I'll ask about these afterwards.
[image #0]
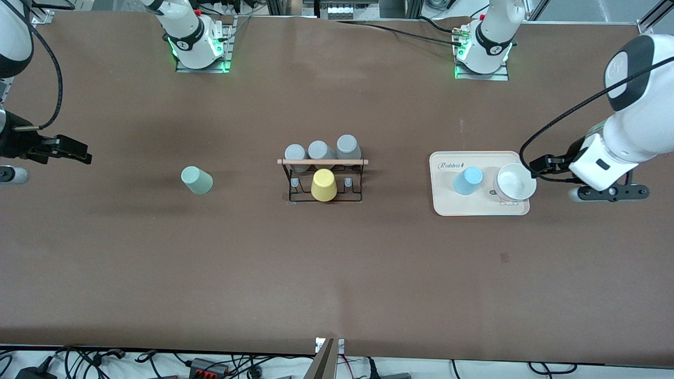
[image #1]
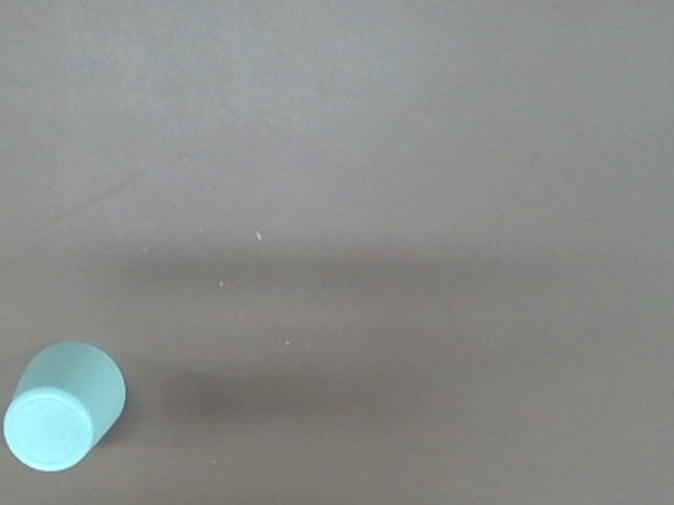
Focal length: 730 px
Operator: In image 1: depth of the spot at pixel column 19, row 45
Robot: 47.4 centimeters
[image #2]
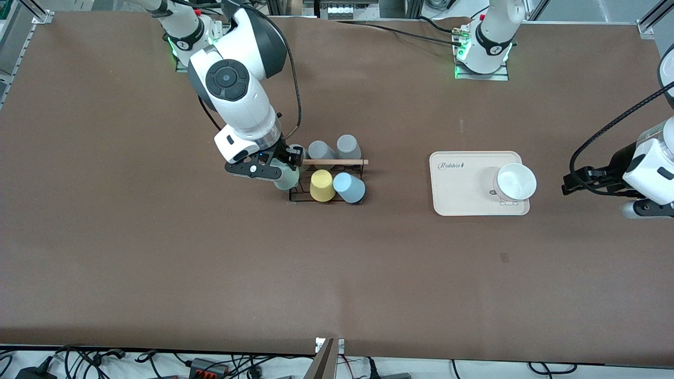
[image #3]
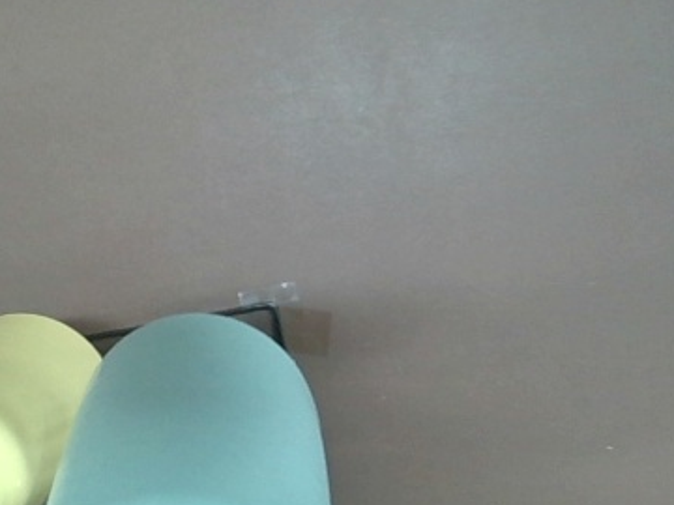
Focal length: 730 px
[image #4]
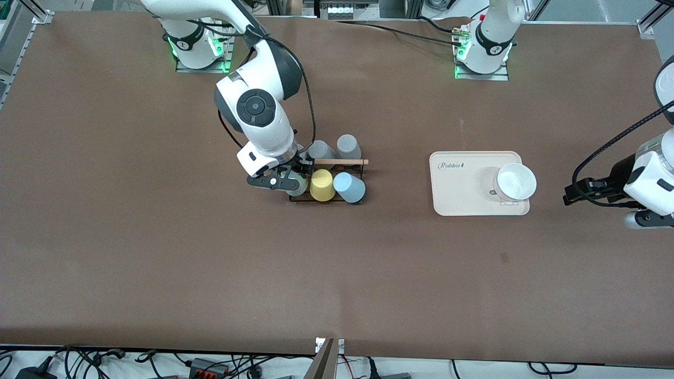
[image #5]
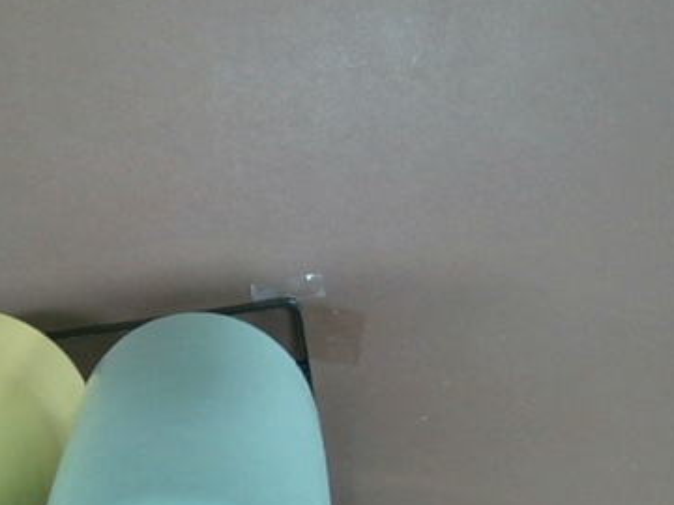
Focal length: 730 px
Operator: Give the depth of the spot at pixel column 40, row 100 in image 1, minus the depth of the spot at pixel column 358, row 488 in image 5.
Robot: 16.3 centimeters
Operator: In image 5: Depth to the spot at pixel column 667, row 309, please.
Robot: 32.2 centimeters
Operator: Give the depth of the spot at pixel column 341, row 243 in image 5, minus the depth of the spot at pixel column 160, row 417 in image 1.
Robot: -21.2 centimeters
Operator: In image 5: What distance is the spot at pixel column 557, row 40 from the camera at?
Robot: 30.8 centimeters
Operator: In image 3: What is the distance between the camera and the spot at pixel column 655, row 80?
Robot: 38.3 centimeters
